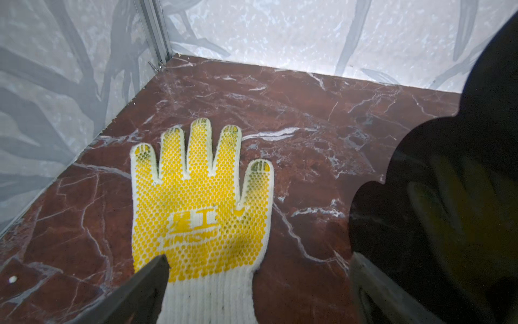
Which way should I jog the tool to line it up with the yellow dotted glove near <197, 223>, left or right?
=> That's left.
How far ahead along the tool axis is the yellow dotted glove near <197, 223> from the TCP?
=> Around 6.1 centimeters forward.
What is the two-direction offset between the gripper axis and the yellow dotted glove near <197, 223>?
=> It's 5.5 centimeters left and 3.3 centimeters down.
